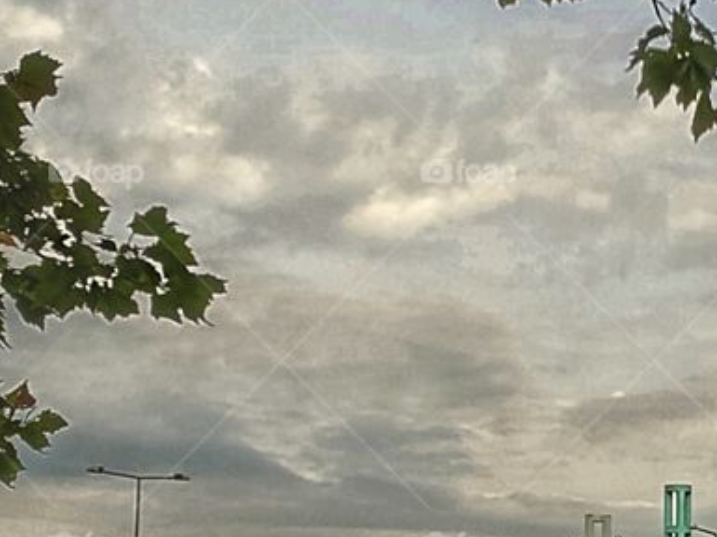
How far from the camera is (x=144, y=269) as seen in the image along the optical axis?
827 cm

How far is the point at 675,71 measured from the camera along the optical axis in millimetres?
6137

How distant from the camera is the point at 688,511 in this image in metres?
25.4

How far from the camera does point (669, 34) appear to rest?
6.13 m

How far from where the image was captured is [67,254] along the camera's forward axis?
860 centimetres

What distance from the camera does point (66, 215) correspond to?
8699mm

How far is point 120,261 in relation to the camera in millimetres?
8374
